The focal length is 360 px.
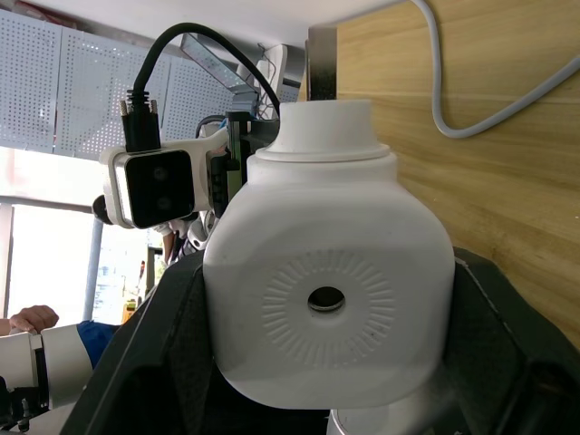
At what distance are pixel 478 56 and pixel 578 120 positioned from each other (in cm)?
11.0

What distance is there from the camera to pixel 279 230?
73 mm

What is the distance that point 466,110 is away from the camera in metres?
0.315

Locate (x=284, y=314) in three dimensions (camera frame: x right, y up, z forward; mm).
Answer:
(-2, -23, 80)

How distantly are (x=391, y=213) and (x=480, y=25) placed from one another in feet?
1.074

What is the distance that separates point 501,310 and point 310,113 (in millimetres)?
53

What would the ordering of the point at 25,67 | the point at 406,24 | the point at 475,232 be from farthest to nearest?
the point at 25,67
the point at 406,24
the point at 475,232

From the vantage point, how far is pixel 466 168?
0.313 meters

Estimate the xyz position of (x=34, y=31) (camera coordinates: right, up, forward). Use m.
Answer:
(-0.812, 0.584, 1.100)

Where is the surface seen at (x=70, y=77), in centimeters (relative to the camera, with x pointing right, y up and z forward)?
(-74.6, 46.6, 117.2)

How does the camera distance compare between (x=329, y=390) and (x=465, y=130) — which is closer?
(x=329, y=390)

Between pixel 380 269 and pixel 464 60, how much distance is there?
323mm

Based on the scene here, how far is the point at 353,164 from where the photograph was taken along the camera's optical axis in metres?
0.075

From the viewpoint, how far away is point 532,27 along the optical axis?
26.6 centimetres

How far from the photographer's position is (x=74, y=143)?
124.9 centimetres

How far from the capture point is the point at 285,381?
8.6cm

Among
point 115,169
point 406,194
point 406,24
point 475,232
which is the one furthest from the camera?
point 406,24

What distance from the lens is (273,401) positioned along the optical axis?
8.8cm

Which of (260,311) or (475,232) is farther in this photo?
(475,232)

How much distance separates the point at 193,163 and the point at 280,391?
0.583ft

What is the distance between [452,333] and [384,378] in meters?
0.019

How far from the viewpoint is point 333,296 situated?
0.083 m

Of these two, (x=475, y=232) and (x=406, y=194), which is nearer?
(x=406, y=194)
